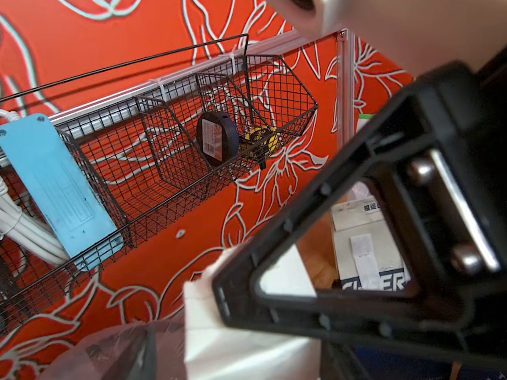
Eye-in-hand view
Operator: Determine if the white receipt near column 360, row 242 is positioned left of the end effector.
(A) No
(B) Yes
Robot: (A)
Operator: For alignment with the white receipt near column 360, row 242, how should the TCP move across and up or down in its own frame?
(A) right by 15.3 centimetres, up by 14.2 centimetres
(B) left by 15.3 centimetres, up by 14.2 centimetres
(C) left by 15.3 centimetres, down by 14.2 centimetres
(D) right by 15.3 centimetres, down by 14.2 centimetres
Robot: (D)
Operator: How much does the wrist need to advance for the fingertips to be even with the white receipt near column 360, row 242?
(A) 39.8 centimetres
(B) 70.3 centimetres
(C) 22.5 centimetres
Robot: (C)
